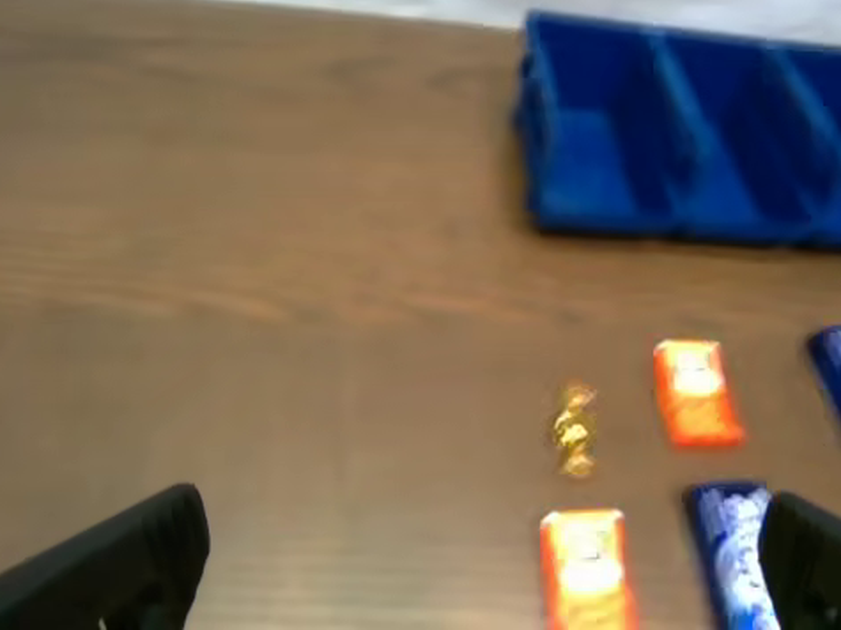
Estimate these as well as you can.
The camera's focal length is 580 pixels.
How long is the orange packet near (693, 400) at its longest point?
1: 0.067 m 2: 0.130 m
1
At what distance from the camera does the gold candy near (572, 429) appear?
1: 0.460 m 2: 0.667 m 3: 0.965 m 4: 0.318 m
4
